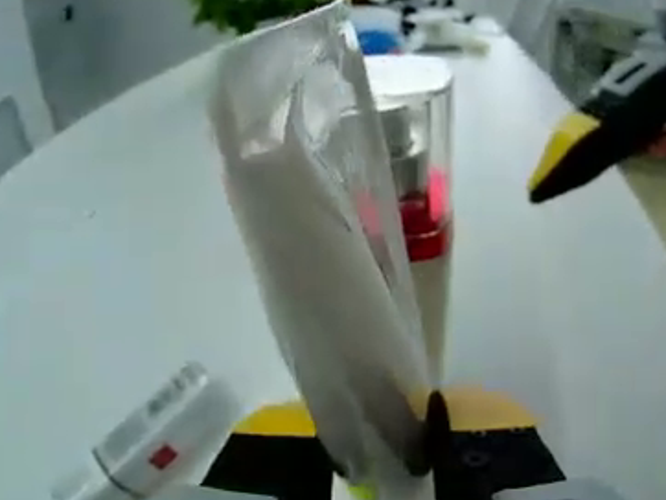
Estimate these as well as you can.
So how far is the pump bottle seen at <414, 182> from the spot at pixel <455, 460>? 71 millimeters
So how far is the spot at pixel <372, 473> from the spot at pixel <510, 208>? 283 millimeters
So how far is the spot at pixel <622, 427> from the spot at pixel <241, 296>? 259 millimeters
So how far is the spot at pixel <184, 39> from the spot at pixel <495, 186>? 2463 millimeters
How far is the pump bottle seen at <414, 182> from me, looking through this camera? 103 millimeters
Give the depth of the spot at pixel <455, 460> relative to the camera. 71 millimeters
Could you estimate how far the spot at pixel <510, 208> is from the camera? 312 millimeters
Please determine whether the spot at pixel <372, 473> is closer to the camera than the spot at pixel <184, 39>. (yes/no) Yes
